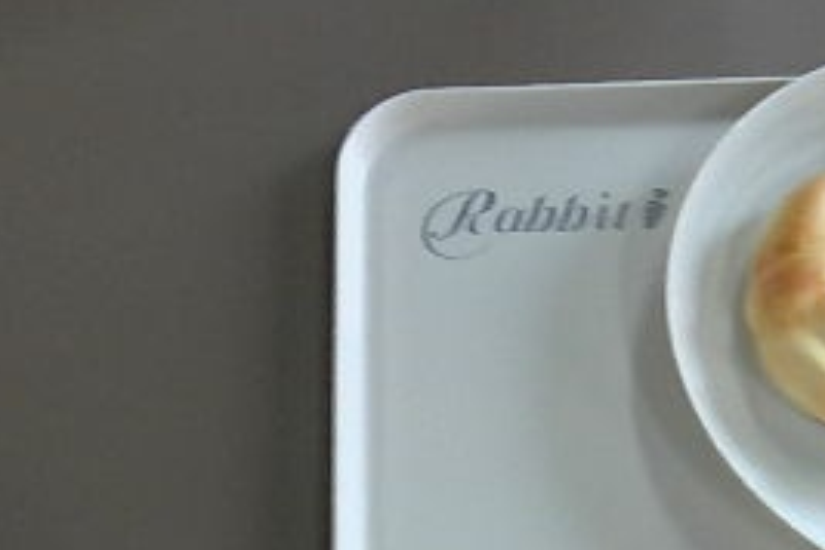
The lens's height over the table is 452 mm.
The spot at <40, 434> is 0 mm above the table.
